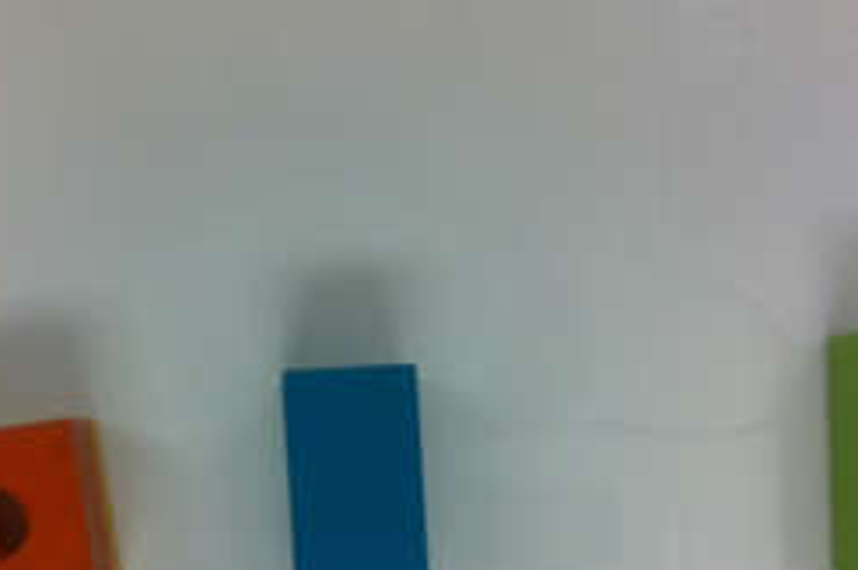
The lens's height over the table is 256 millimetres.
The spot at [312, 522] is 27 millimetres above the table.
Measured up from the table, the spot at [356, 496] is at 27 millimetres.
